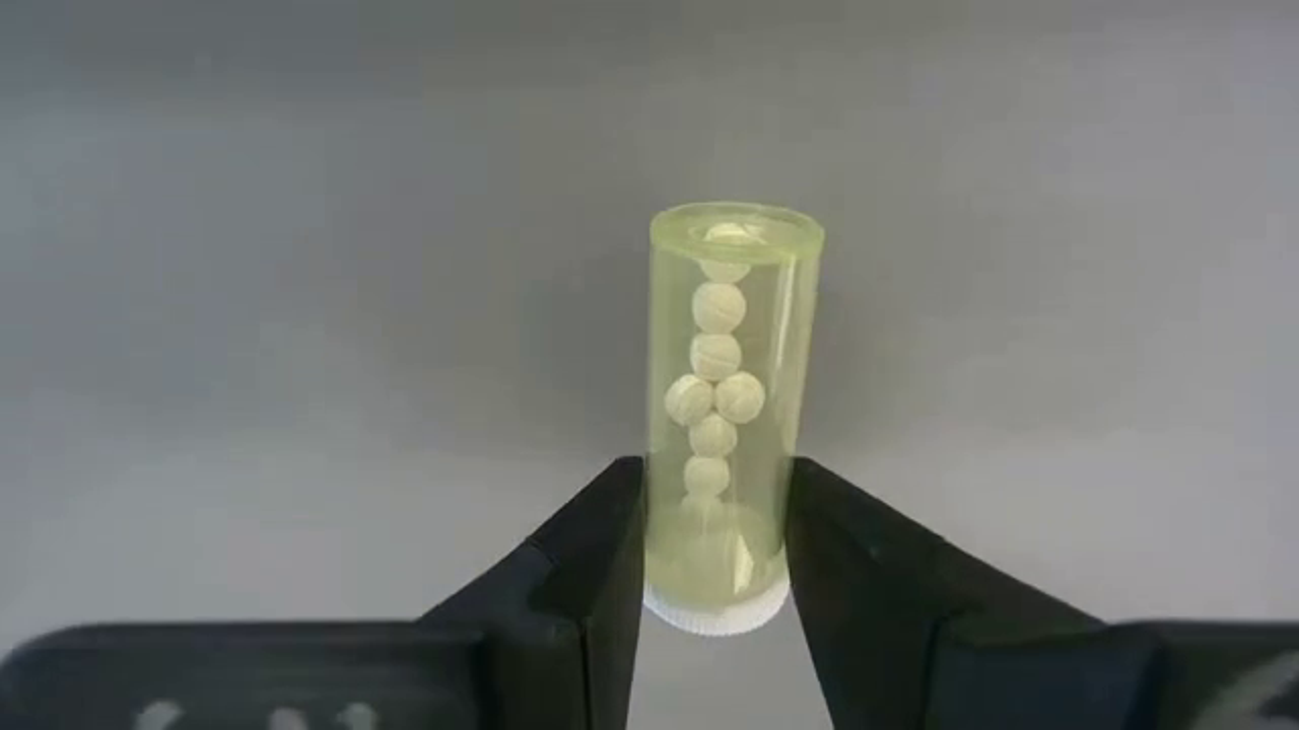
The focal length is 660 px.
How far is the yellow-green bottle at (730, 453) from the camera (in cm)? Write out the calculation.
Actual span ≈ 6.7 cm
Endpoints: (725, 634), (738, 202)
Span in pixels = √((738 - 725)² + (634 - 202)²) = 432 px
Distance from the camera = focal length × actual span / span in pixels = 660 × 6.7 / 432 = 10.2 cm
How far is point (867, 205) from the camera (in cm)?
10.6
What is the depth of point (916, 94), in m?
0.098
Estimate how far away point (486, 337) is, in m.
0.117
